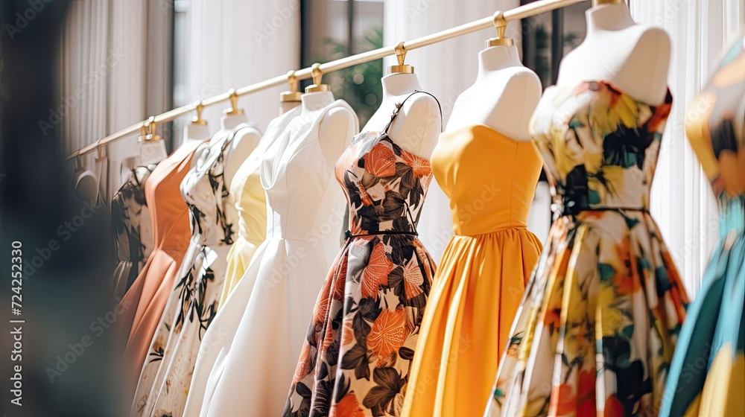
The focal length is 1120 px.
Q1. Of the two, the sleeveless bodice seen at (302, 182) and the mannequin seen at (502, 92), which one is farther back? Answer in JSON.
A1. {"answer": "sleeveless bodice"}

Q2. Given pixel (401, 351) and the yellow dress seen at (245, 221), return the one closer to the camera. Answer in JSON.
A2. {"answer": "pixel (401, 351)"}

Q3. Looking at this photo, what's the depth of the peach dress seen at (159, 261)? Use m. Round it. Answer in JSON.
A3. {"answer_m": 4.1}

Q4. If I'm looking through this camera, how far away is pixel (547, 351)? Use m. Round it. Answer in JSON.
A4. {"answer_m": 2.5}

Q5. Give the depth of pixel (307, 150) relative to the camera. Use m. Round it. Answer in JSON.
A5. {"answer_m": 3.5}

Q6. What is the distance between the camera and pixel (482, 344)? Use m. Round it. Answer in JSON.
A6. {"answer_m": 2.8}

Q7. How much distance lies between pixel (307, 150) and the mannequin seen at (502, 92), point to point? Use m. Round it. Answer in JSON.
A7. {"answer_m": 0.8}

